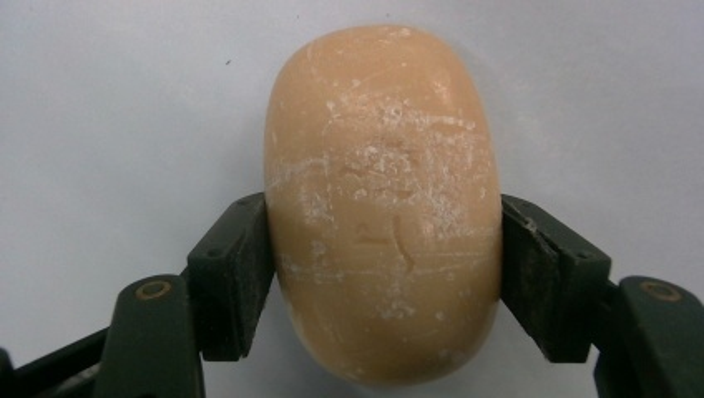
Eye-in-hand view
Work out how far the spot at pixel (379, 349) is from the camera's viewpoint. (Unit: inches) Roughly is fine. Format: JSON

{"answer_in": 3}

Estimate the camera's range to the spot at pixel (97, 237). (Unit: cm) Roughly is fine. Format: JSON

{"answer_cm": 11}

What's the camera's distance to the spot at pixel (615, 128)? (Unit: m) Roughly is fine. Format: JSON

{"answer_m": 0.10}

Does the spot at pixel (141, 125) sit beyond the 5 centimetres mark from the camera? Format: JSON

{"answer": true}

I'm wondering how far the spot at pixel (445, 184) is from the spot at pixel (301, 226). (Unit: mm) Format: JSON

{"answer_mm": 31}

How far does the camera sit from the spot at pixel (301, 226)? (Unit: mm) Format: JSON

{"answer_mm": 75}

